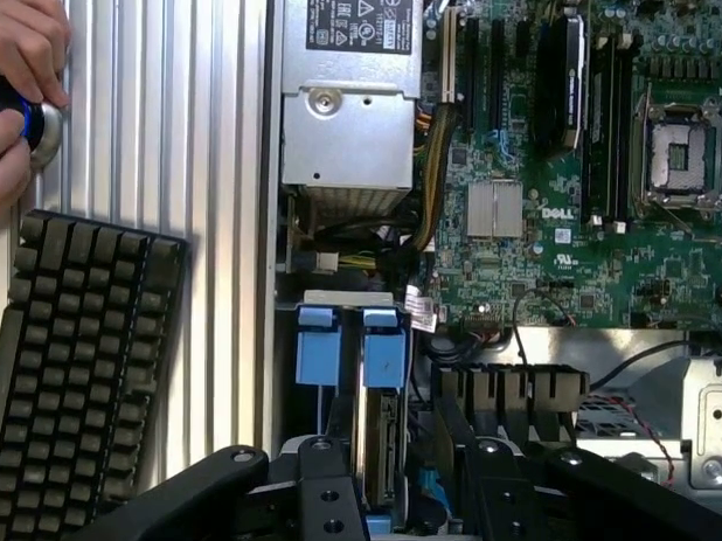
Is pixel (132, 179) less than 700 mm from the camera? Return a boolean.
true

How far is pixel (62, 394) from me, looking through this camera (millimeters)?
353

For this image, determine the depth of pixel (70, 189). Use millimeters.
381

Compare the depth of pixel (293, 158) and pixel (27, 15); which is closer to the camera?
pixel (293, 158)

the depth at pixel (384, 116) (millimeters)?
222

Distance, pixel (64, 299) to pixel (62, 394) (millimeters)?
75

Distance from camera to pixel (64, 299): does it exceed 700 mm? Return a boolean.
false

